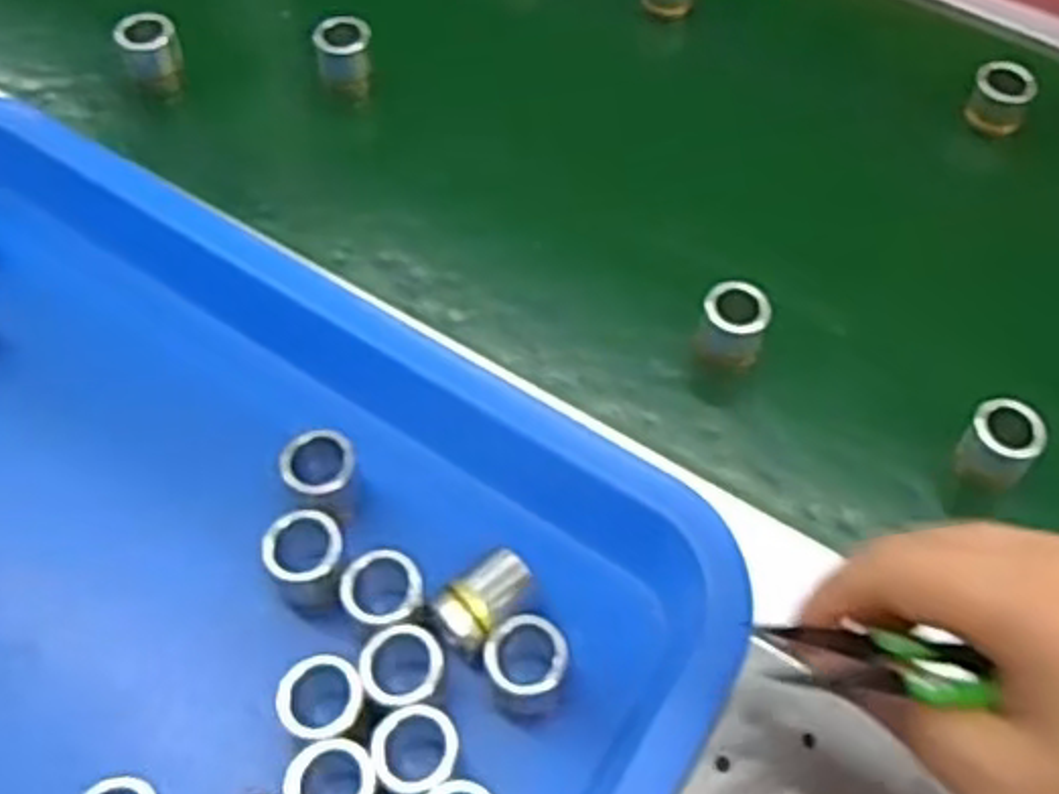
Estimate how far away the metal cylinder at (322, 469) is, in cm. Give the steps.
Endpoints: (334, 430), (335, 517)
Physical size ~ 2.8 cm
Size in pixels = sqrt((335 - 334)**2 + (517 - 430)**2) = 87 px
Focal length ~ 1140 px
Depth = focal length * physical size / size in pixels = 1140 * 2.8 / 87 = 36.7 cm
